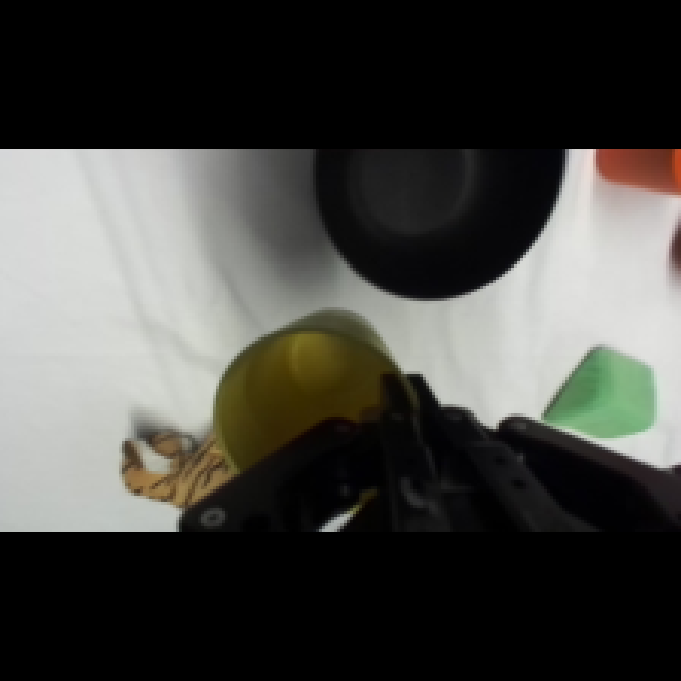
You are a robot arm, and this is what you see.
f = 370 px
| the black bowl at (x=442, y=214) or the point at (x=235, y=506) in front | point at (x=235, y=506) |
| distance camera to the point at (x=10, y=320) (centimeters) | 29.8 |
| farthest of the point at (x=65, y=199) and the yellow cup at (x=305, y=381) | point at (x=65, y=199) |
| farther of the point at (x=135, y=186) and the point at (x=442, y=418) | point at (x=135, y=186) |
